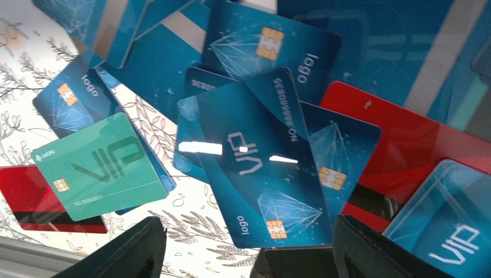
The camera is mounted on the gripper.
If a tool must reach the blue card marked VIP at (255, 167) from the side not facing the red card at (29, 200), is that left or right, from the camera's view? right
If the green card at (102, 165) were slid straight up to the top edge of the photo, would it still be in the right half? no
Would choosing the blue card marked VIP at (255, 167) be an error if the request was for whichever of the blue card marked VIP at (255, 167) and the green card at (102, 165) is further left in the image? yes
